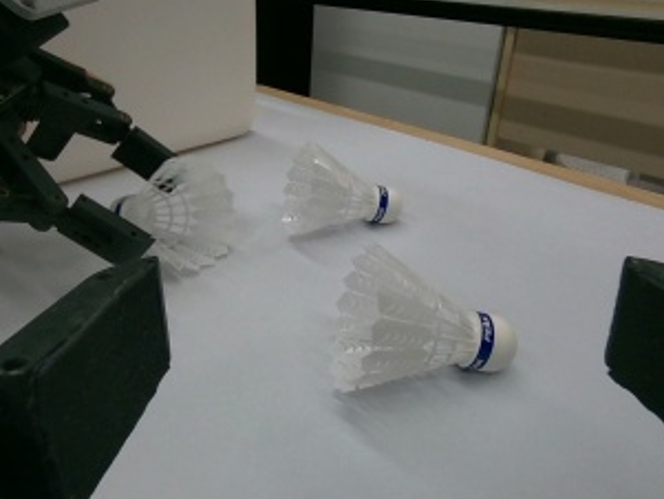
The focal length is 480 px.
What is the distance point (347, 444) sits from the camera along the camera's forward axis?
18.1 cm

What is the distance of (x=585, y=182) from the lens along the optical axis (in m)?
0.473

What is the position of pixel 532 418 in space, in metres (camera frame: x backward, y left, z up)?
(-0.193, -0.082, -0.069)

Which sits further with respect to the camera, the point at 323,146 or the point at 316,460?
the point at 323,146

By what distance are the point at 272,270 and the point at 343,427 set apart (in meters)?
0.117

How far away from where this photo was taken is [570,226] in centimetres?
34.3

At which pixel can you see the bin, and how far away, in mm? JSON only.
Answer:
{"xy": [175, 56], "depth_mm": 394}

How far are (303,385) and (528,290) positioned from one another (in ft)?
0.476

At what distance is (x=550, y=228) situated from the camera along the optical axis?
1.116 feet

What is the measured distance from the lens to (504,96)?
4.788 ft

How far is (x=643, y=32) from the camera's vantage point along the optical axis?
2.962ft

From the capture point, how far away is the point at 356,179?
314mm

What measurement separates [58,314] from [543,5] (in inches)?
58.30

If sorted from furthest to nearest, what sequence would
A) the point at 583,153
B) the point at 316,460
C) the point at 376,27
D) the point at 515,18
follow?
the point at 376,27
the point at 583,153
the point at 515,18
the point at 316,460

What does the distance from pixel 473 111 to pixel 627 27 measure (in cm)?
61.4

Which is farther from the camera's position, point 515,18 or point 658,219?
point 515,18

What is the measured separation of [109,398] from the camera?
0.072 m

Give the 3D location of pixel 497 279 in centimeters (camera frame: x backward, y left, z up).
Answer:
(-28.2, -9.8, -1.8)
